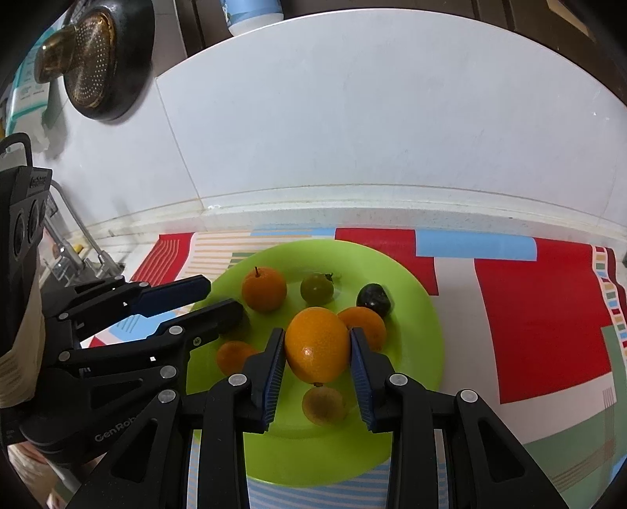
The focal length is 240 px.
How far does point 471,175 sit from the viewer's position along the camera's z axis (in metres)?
0.195

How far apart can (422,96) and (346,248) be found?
0.538 ft

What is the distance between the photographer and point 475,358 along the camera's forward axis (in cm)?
15.0

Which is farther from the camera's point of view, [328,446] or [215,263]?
[215,263]

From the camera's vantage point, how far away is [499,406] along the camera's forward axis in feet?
0.383

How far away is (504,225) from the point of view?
8.01 inches

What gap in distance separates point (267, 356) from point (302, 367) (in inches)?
0.68

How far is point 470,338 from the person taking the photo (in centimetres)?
16.3

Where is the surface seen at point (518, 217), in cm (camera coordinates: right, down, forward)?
(22.2, -5.8, 19.2)

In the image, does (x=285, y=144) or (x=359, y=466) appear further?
(x=285, y=144)

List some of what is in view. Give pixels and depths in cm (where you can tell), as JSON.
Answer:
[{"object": "colourful patterned mat", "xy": [541, 313]}, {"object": "white backsplash", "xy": [353, 137], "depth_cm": 20.2}, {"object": "green plate", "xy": [415, 298], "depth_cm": 17.9}, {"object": "sink tap", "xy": [71, 243]}, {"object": "green fruit", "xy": [316, 289], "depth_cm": 19.5}, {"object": "large orange", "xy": [318, 345], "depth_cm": 10.0}]

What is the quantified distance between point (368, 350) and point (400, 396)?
2.9 cm

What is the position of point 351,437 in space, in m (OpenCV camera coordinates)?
(0.021, 0.103, 0.121)

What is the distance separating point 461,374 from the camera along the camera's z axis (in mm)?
144

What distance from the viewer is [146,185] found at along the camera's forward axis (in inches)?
11.38

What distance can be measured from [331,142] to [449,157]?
117mm

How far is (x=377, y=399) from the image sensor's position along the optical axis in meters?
0.069

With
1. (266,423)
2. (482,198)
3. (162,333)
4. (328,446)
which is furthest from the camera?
(482,198)
